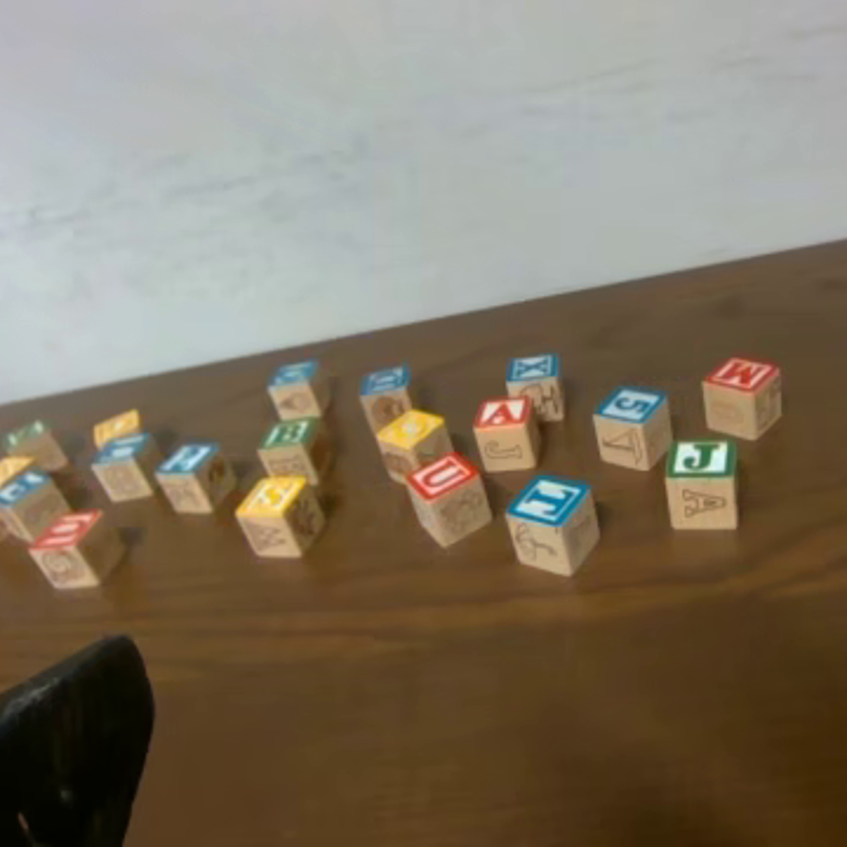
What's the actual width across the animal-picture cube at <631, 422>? 1.5 inches
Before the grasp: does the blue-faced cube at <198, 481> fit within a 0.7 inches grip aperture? Nope
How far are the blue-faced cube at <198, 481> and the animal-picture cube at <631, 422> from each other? 10.0 inches
